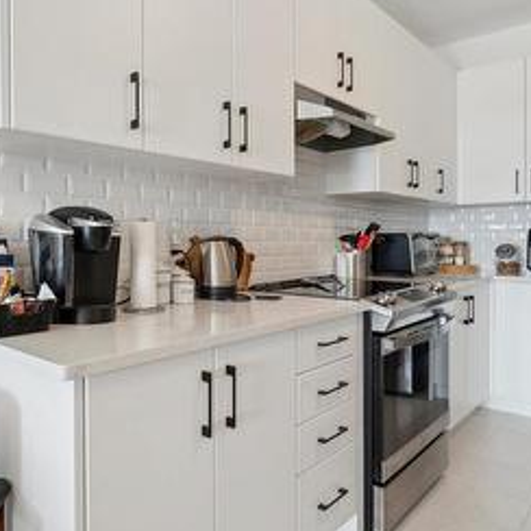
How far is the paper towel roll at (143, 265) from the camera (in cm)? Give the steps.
Edge pixels: (143, 220), (144, 310)
Actual size ~ 30.2 cm
Size in pixels = sqrt((144 - 143)**2 + (310 - 220)**2) = 90 px
Focal length ~ 480 px
Distance from the camera = focal length * actual size / size in pixels = 480 * 30.2 / 90 = 161.1 cm
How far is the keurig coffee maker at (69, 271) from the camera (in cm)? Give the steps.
Edge pixels: (73, 205), (73, 323)
Actual size ~ 32.6 cm
Size in pixels = 323 - 205 = 118 px
Distance from the camera = focal length * actual size / size in pixels = 480 * 32.6 / 118 = 132.6 cm
